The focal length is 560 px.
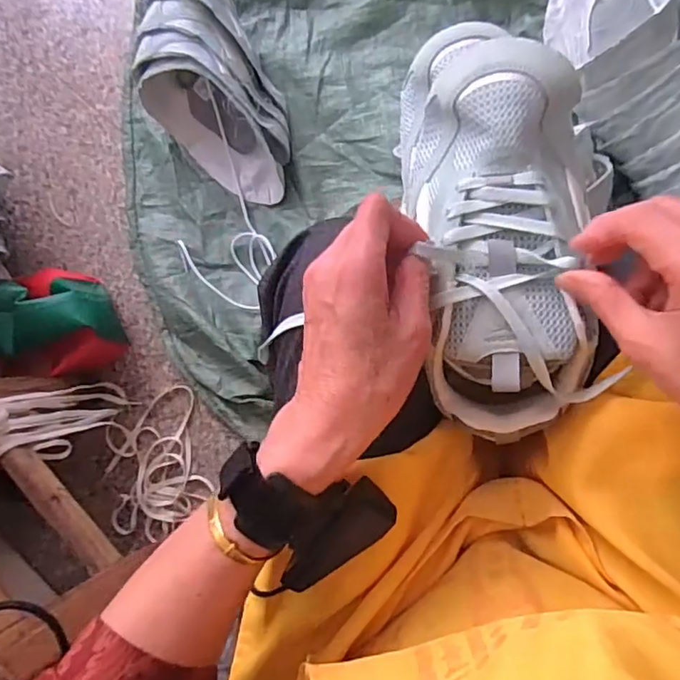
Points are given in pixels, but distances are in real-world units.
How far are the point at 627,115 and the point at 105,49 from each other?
76.2cm

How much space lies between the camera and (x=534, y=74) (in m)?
0.327

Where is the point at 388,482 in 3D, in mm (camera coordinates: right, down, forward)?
(30, 86, 342)

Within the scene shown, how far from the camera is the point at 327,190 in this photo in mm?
818

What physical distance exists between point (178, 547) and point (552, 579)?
0.223 metres

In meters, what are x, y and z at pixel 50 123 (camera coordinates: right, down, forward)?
(-0.461, -0.346, 0.919)

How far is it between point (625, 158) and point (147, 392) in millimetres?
753

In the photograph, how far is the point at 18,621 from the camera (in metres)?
0.466

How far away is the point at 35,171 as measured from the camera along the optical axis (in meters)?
0.934

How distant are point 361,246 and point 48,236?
32.57 inches

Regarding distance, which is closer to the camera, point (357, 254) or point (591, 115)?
point (357, 254)

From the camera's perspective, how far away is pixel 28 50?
91.7 centimetres

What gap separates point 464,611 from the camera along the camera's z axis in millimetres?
329

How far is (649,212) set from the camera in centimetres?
26.1

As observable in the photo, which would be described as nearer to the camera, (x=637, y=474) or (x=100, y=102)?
(x=637, y=474)

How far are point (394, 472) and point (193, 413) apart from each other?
59.6 centimetres

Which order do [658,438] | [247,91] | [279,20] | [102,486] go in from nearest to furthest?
[658,438] → [247,91] → [279,20] → [102,486]

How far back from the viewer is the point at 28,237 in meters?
0.949

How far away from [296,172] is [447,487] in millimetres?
580

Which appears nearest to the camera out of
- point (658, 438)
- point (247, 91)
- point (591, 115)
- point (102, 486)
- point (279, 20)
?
point (658, 438)

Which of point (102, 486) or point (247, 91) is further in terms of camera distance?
point (102, 486)

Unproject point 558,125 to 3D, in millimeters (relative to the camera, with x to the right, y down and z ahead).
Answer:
(134, -132, 341)

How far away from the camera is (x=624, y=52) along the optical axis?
1.995 feet
